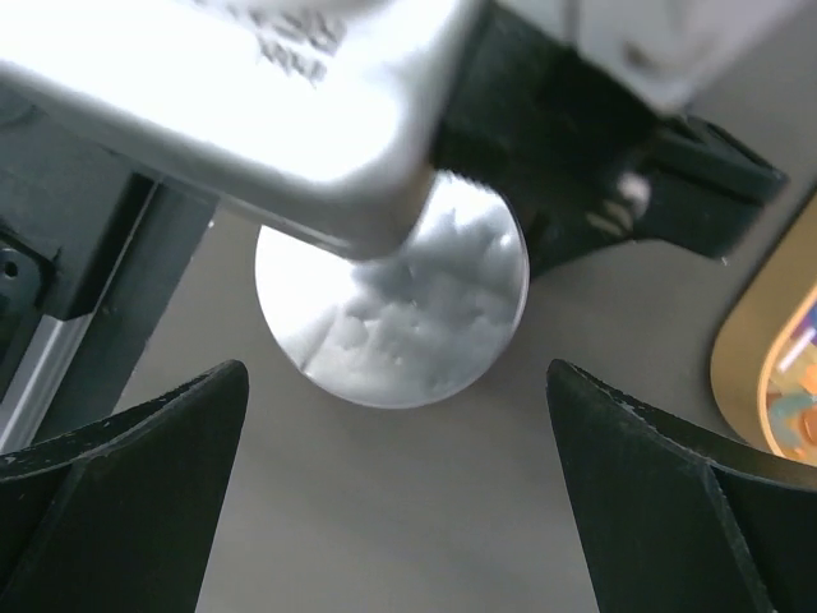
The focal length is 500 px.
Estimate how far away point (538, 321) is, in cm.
21.2
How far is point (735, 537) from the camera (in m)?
0.065
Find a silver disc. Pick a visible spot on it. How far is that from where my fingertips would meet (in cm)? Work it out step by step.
Where the fingertips would meet: at (395, 378), depth ≈ 14.9 cm
Silver disc: at (398, 331), depth ≈ 15.1 cm
Forward = object depth − fingertip depth = 15.1 − 14.9 = 0.2 cm
Right of the fingertips ≈ 0.1 cm
Down from the fingertips ≈ -1.4 cm
Total distance = √(forward² + right² + down²) = √(0.2² + 0.1² + (-1.4)²) = 1.4 cm
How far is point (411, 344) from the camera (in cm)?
15.1
